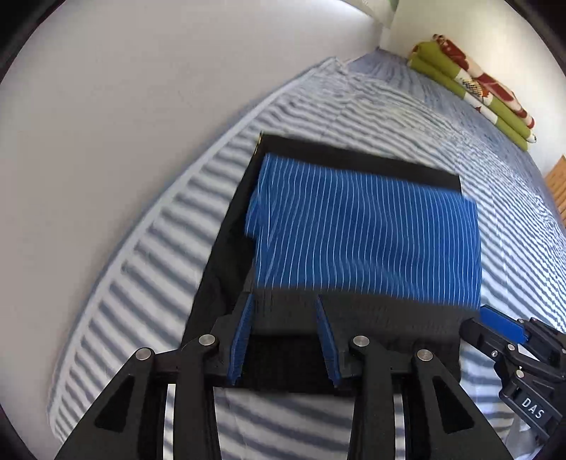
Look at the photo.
**Question:** the camera and the point at 300,288 more than 9 cm apart?
Options: No | Yes
**Answer:** Yes

**Question:** Depth of the point at 311,250 from the viewer?
Options: 14 cm | 24 cm | 9 cm | 5 cm
**Answer:** 14 cm

**Question:** What's the camera's distance to the point at 154,348?
Options: 3 cm | 6 cm | 26 cm | 13 cm
**Answer:** 13 cm

**Question:** For this image, is the camera closer to the point at 432,108 or not, when compared with the point at 119,138?
Options: Yes | No
**Answer:** No

**Question:** Is the point at 181,133 in excess of 9 cm from the lens?
Options: No | Yes
**Answer:** Yes

**Question:** So how far away from us is the point at 329,78 in this picture?
Options: 37 cm | 99 cm | 23 cm | 61 cm
**Answer:** 37 cm

